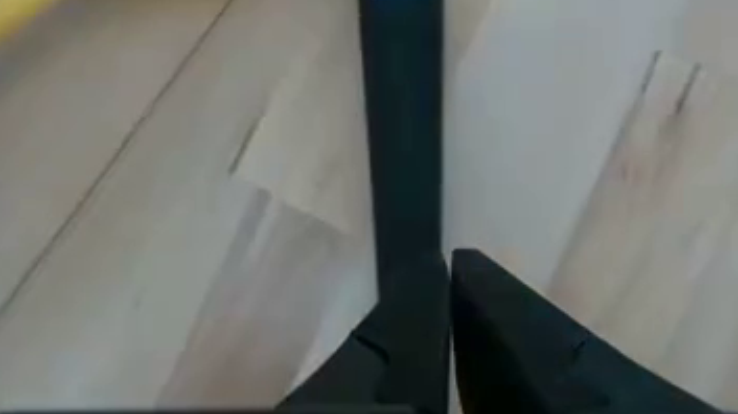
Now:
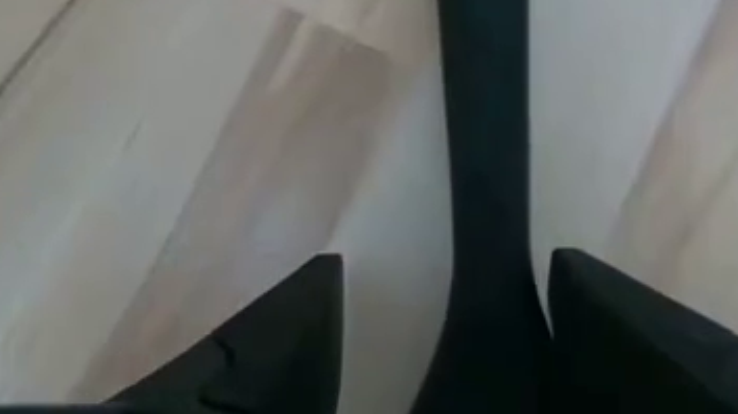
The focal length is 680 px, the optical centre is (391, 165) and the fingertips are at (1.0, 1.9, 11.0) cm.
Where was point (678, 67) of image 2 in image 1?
[564, 233]
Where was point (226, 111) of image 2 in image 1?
[213, 276]
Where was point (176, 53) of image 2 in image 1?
[173, 229]
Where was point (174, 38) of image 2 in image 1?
[171, 217]
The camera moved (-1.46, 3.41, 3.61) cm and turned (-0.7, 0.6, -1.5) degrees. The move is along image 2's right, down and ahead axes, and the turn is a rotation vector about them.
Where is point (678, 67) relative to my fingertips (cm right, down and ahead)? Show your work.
In image 1: (564, 233)
Lens distortion: small
With the camera's turn undone = (564, 233) rotated by (0.7, -0.6, 1.5) degrees = (555, 229)
Disparity in y = 229 - 67 = 162 px
Pixels from centre = 229 - 165 = 64 px
Depth = (focal length * move down - pixels from centre * move ahead) / disparity = (680 * 3.41 - 64 * 3.61) / 162 = (2318.8 - 231.04) / 162 = 2087.76 / 162 = 12.9 cm
Right of the camera = (x - centre x) * depth / focal length = (678 - 391) * 12.9 / 680 = 5.4 cm
Down from the camera = (y - centre y) * depth / focal length = (67 - 165) * 12.9 / 680 = -1.9 cm
Offset = (right, down, depth) - fingertips = (5.4, -1.9, 12.9) - (1.0, 1.9, 11.0) = (4.4, -3.8, 1.9) cm
Would the fingertips close on that exact spot? no
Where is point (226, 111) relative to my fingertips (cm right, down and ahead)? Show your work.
In image 1: (213, 276)
Lens distortion: small
With the camera's turn undone = (213, 276) rotated by (0.7, -0.6, 1.5) degrees = (203, 263)
Disparity in y = 263 - 111 = 152 px
Pixels from centre = 263 - 165 = 98 px
Depth = (focal length * move down - pixels from centre * move ahead) / disparity = (680 * 3.41 - 98 * 3.61) / 152 = (2318.8 - 353.78) / 152 = 1965.02 / 152 = 12.9 cm
Right of the camera = (x - centre x) * depth / focal length = (226 - 391) * 12.9 / 680 = -3.1 cm
Down from the camera = (y - centre y) * depth / focal length = (111 - 165) * 12.9 / 680 = -1.0 cm
Offset = (right, down, depth) - fingertips = (-3.1, -1.0, 12.9) - (1.0, 1.9, 11.0) = (-4.1, -2.9, 1.9) cm
Would the fingertips close on that exact spot? no
